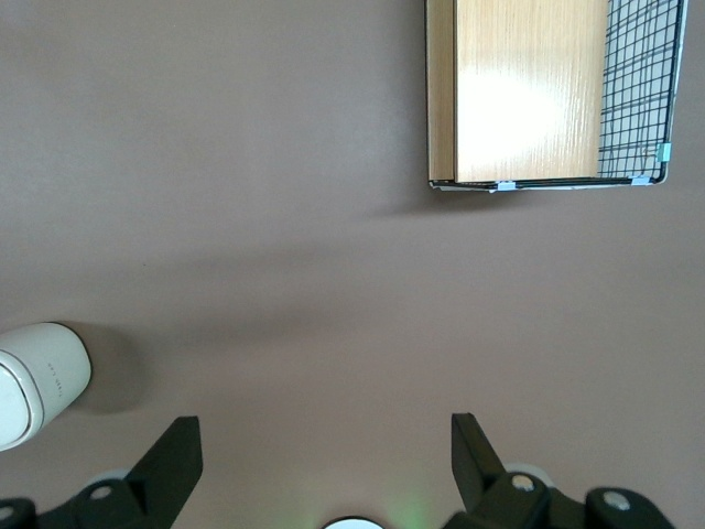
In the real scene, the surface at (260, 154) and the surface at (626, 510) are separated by 58.0 cm, point to point.
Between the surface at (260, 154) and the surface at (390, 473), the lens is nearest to the surface at (260, 154).
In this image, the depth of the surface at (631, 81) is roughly 41.1 cm.
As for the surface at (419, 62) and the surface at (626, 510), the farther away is the surface at (419, 62).
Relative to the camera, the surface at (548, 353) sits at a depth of 66.8 cm.
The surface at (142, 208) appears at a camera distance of 60.0 cm.
